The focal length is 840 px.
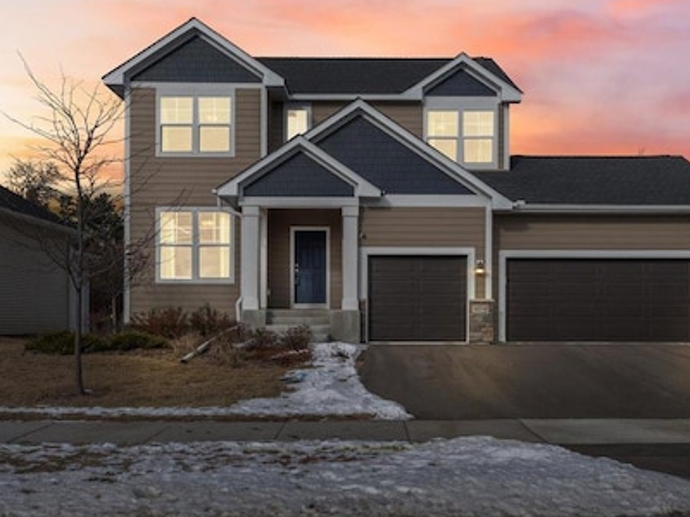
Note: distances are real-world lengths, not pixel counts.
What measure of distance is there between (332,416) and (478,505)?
4768 millimetres

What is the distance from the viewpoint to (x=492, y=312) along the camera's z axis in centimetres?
2038

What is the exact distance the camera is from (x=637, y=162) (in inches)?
917

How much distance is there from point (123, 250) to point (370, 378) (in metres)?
6.05

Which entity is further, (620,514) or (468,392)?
(468,392)

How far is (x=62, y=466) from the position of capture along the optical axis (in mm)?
8775

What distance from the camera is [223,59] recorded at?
22052 millimetres

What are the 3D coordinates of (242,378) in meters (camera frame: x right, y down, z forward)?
(-1.73, 2.03, 14.49)

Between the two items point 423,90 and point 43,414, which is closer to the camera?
point 43,414

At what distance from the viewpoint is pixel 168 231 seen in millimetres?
22156

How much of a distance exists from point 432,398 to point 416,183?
808cm

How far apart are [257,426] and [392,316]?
9603 millimetres

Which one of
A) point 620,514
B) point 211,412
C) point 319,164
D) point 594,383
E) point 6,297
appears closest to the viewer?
point 620,514

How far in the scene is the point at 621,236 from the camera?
69.1 ft

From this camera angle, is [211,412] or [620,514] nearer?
[620,514]

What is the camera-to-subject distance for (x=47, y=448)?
9785 mm

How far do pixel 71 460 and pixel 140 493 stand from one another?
1830 millimetres

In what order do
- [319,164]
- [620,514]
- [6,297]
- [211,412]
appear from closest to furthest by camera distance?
[620,514]
[211,412]
[319,164]
[6,297]

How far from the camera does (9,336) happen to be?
2393 cm

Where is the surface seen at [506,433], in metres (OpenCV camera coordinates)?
(2.04, 2.21, 10.67)

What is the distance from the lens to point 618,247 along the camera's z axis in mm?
21038

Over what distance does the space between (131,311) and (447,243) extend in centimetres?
822

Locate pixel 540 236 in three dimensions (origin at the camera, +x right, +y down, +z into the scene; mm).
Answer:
(4957, -548, 21165)
